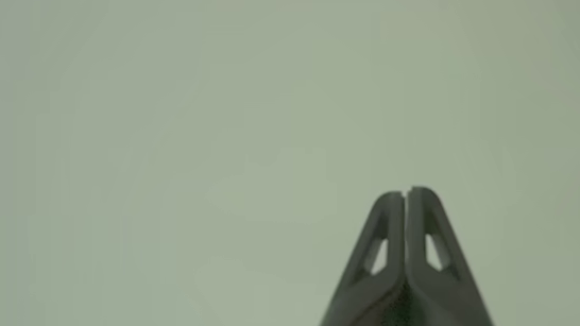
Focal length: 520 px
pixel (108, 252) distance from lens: 0.666 m.
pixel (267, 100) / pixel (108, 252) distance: 0.274 m.
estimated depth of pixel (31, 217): 0.644 m.
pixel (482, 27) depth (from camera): 0.513 m.
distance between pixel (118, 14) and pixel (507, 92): 0.400 m.
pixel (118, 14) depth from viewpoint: 0.522 m.
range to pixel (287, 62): 0.545 m.
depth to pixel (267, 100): 0.571 m.
